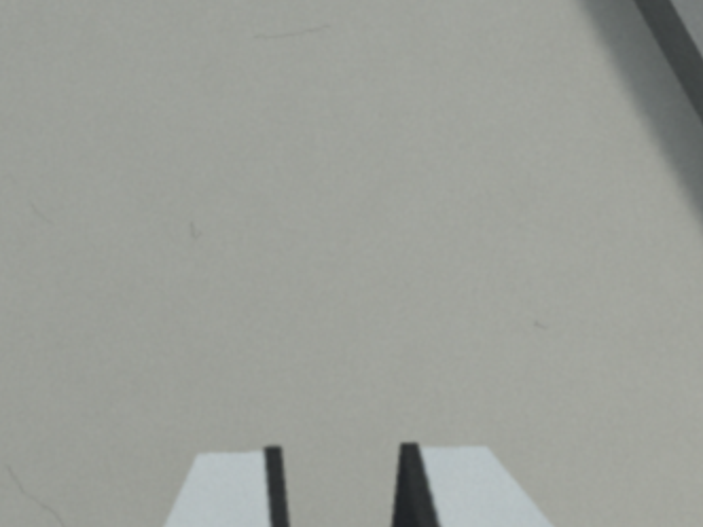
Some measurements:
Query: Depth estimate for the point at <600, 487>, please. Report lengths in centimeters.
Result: 19.0
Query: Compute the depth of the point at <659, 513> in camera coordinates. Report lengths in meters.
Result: 0.191
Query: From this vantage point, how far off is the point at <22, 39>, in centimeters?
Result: 19.3
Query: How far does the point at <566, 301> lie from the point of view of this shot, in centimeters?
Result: 19.6
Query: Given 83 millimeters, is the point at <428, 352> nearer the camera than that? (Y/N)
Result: N
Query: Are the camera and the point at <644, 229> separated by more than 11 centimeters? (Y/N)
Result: Y
